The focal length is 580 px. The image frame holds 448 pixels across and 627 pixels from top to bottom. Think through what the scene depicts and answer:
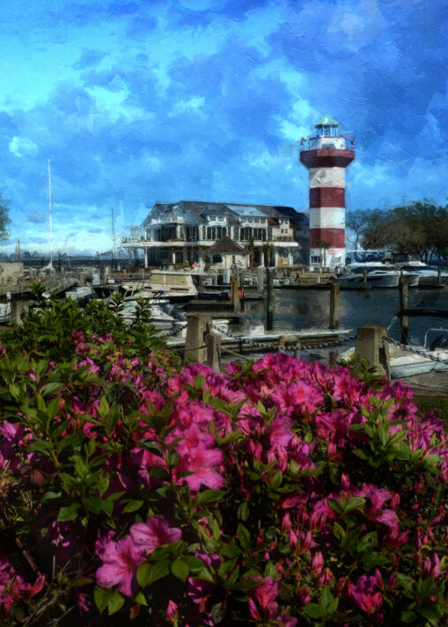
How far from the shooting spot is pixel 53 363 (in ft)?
13.5

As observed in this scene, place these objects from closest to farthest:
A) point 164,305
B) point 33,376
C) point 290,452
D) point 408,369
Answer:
point 290,452 < point 33,376 < point 408,369 < point 164,305

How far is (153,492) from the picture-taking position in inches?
75.3

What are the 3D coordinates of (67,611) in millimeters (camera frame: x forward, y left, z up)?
(1954, 536, -1023)

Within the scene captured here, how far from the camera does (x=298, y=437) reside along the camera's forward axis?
2.35m

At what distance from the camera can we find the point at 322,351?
2247cm

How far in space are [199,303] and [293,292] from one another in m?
21.7

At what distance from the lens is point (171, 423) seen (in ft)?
6.96

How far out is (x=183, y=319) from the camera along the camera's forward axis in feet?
92.3

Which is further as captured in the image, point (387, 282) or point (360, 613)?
point (387, 282)

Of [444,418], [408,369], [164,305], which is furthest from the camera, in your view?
[164,305]

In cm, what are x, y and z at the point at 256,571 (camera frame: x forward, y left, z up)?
(179, -10, -80)

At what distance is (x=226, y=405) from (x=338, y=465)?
20.5 inches

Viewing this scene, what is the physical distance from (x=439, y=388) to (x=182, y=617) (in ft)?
28.9

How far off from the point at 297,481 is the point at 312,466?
0.26 feet

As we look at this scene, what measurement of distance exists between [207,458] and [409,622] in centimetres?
81

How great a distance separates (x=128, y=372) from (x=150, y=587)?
2322 millimetres

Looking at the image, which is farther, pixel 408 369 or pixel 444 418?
pixel 408 369

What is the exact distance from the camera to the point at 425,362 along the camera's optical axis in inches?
614

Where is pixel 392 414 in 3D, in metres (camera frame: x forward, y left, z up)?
(2.58, -0.74, -0.45)

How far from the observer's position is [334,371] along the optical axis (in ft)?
10.4

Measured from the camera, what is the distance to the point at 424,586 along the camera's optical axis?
182cm

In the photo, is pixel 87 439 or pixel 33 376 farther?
pixel 33 376
